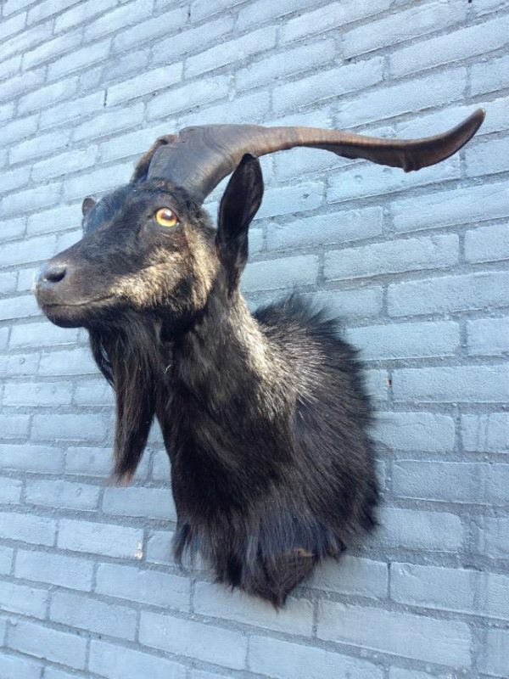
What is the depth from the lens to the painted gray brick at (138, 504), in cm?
207.6
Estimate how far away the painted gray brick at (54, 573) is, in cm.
218.4
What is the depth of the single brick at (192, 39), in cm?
242.0
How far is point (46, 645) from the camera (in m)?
2.13
